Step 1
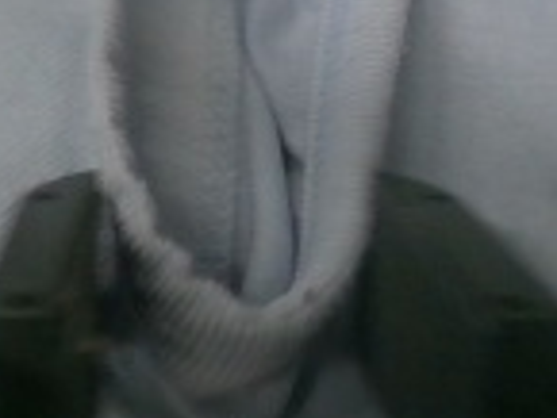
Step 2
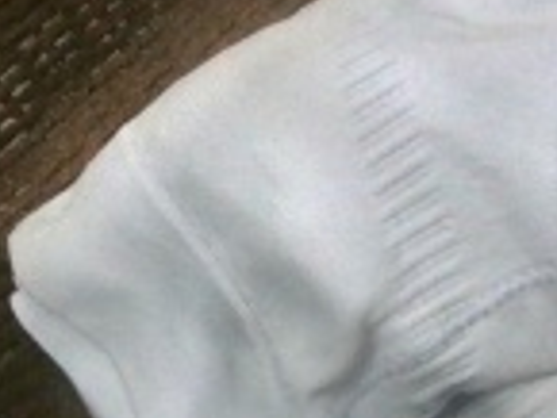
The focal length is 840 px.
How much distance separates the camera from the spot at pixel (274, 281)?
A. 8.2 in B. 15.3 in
A
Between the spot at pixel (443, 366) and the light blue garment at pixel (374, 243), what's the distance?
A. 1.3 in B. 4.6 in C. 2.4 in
A
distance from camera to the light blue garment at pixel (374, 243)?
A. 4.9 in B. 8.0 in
B
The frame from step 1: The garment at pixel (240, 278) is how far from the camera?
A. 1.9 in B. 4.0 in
B
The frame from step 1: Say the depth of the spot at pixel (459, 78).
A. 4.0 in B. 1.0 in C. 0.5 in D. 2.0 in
A
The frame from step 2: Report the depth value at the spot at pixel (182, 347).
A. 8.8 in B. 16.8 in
A
